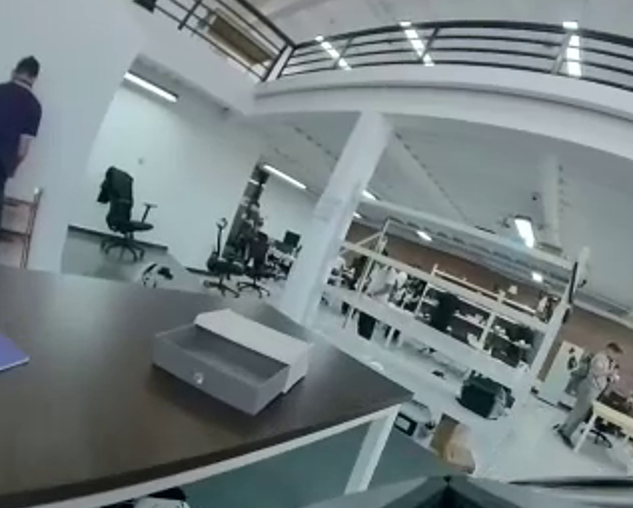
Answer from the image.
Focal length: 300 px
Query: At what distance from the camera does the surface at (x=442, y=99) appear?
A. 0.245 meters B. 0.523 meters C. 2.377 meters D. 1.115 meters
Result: C
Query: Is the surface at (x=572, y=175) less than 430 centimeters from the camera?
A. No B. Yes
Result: B
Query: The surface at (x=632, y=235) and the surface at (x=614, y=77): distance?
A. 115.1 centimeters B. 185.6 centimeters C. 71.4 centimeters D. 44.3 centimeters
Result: B
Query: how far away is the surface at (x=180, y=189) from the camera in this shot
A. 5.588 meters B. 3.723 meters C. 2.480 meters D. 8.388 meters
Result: A
